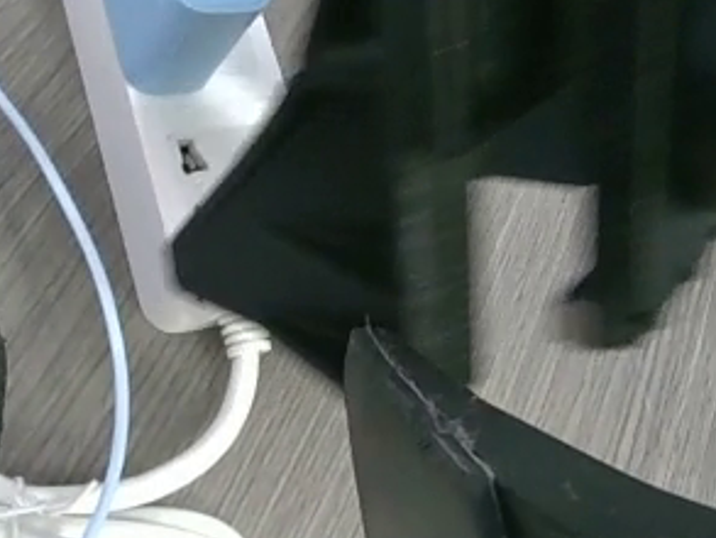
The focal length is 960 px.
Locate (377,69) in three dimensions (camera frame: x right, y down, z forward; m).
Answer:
(0.003, -0.030, 0.144)

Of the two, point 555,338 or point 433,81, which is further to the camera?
point 555,338

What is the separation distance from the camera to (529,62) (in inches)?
5.97

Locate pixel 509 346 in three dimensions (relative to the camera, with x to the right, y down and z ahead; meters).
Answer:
(0.048, 0.025, 0.327)

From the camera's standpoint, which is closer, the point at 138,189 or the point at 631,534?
the point at 631,534

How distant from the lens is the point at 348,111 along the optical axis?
16.1 cm

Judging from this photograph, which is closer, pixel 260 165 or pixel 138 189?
pixel 260 165

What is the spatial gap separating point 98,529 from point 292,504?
0.217 feet

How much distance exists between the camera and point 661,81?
151 mm

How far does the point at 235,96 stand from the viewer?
268 mm

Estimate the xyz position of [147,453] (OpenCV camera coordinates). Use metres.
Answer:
(-0.056, 0.049, 0.254)

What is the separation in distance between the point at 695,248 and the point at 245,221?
0.083m

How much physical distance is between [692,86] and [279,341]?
0.087 meters

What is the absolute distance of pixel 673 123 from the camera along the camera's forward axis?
0.157m

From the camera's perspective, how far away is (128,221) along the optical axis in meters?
0.265

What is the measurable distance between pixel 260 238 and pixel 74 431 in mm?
94

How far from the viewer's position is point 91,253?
9.82 inches

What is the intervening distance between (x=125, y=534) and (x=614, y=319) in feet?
0.409

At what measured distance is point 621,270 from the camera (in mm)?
164

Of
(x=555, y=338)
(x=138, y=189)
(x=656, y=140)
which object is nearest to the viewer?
(x=656, y=140)

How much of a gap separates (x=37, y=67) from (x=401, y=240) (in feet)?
0.564

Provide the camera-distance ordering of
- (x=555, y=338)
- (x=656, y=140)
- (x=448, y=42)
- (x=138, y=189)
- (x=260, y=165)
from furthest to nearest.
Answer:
1. (x=555, y=338)
2. (x=138, y=189)
3. (x=260, y=165)
4. (x=656, y=140)
5. (x=448, y=42)

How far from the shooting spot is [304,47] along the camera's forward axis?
5.87 inches
